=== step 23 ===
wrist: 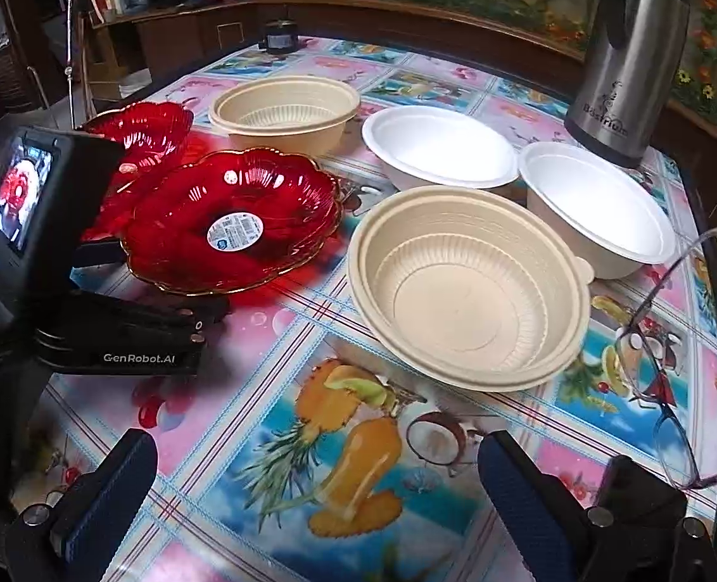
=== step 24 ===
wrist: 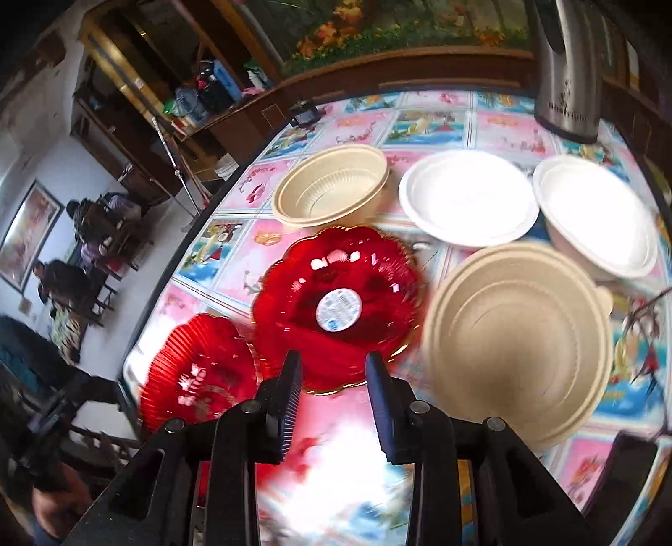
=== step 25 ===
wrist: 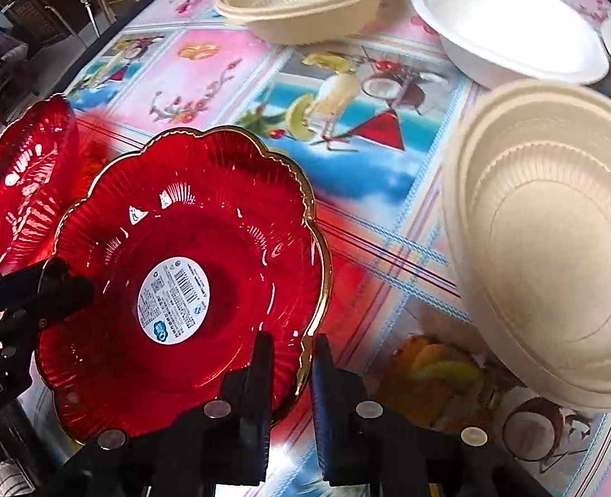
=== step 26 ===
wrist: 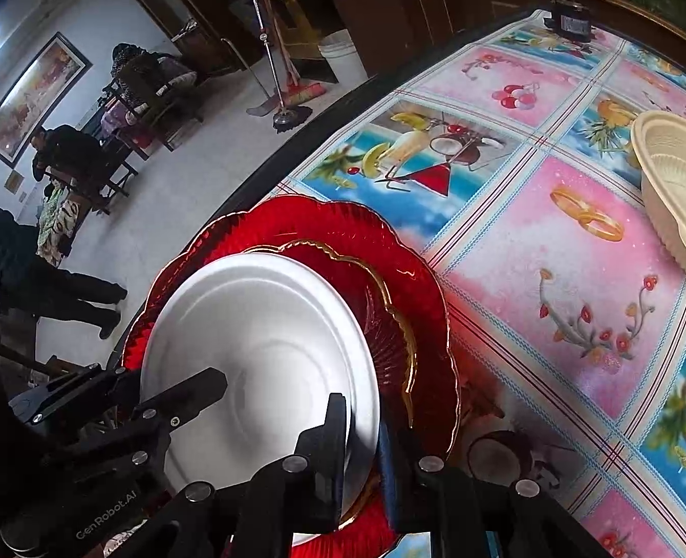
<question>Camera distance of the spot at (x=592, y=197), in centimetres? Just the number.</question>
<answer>15.3</answer>
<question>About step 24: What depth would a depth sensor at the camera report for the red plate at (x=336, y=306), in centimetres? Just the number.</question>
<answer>23.0</answer>
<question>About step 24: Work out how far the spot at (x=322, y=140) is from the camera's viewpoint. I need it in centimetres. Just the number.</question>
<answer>42.2</answer>
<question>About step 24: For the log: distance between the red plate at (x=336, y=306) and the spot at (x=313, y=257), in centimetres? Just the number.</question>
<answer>5.4</answer>
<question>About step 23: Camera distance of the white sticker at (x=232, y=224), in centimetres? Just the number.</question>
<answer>29.1</answer>
